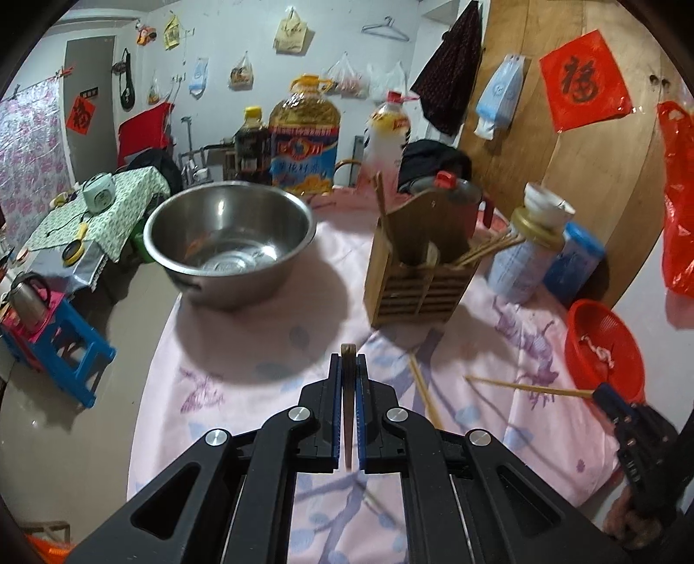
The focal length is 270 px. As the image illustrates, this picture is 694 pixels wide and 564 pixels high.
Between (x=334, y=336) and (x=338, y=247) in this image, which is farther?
(x=338, y=247)

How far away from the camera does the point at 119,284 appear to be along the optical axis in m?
1.30

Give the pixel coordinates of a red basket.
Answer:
(605, 347)

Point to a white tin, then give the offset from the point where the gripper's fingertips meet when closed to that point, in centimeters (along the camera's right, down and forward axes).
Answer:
[523,268], offset (34.6, -8.7, 31.5)

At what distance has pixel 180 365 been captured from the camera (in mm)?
302

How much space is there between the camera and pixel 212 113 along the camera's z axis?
187.8 cm

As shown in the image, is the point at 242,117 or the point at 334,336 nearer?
the point at 334,336

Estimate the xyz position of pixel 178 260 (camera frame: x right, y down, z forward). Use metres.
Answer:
(-0.291, -0.060, 0.387)

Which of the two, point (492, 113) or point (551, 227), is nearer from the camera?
point (551, 227)

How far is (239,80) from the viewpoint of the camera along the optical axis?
165.9 centimetres

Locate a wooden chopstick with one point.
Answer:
[348, 349]

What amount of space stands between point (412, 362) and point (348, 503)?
21.5cm

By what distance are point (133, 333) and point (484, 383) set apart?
1573 mm

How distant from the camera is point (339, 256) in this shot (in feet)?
1.71

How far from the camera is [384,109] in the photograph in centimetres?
48.8

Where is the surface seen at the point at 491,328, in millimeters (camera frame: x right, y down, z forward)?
(262, 61, 437)

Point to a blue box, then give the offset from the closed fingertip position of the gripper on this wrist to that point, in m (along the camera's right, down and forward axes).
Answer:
(573, 264), offset (0.529, -0.107, 0.330)

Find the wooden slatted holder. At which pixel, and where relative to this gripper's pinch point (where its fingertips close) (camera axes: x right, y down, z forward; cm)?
[419, 281], offset (9.6, -5.3, 22.2)

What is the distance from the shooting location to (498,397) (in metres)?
0.34

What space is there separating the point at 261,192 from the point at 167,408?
0.40 m

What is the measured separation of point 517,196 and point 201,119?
2.69 metres

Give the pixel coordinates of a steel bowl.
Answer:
(230, 242)

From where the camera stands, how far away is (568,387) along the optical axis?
1.114ft
